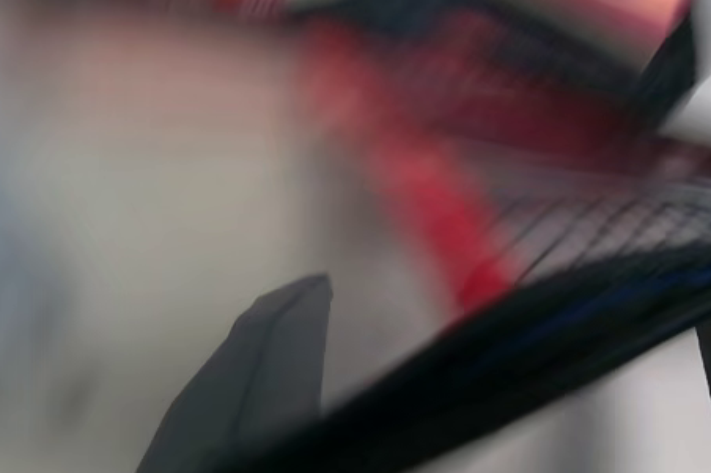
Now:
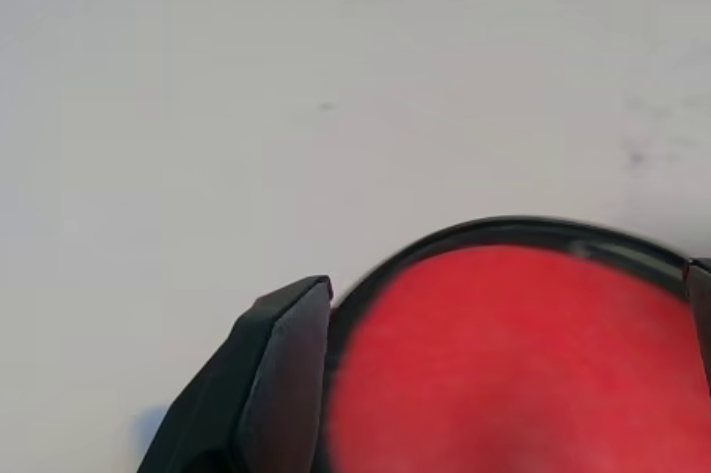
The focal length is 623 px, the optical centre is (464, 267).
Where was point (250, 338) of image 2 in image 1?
on the gripper
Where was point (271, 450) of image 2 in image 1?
on the gripper
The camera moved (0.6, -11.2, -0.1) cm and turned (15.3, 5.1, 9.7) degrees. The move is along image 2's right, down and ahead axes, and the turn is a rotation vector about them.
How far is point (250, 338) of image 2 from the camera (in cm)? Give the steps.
In image 1: it moves with the camera, so can't triangulate
Estimated depth: about 9.6 cm
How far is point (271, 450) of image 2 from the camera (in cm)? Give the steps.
In image 1: it moves with the camera, so can't triangulate
Estimated depth: about 8.8 cm
